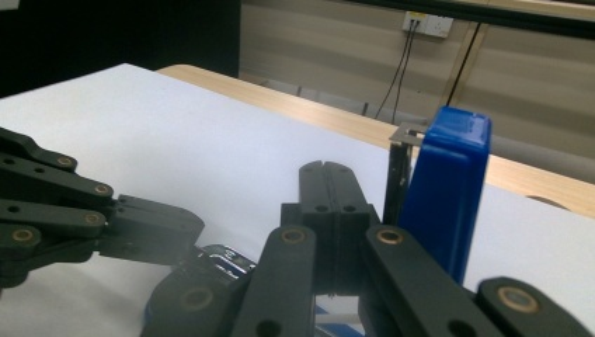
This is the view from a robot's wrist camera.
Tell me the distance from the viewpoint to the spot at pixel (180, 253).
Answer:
Its depth is about 5.7 inches.
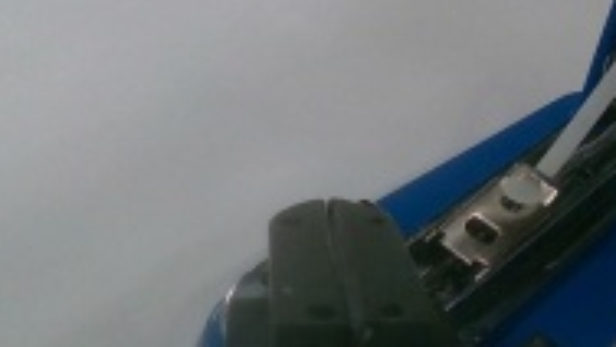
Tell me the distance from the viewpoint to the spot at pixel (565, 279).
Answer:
Its depth is about 5.6 inches.
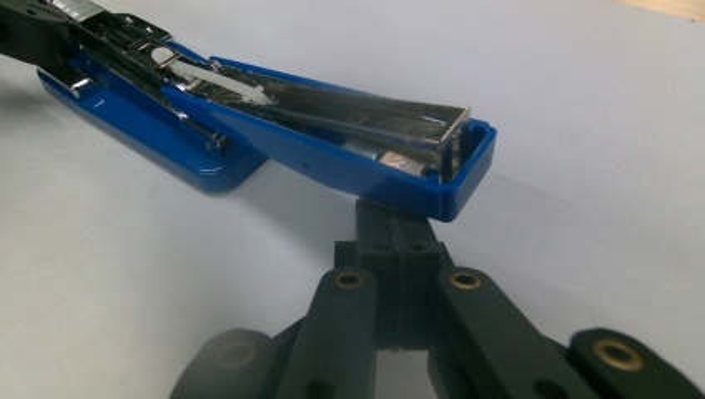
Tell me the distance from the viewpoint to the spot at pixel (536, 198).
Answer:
Its depth is about 5.3 inches.
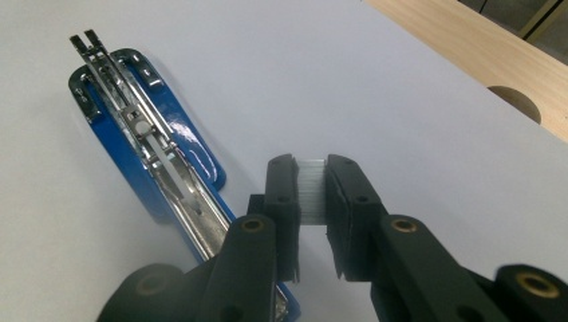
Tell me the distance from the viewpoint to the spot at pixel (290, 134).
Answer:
Its depth is about 7.8 inches.
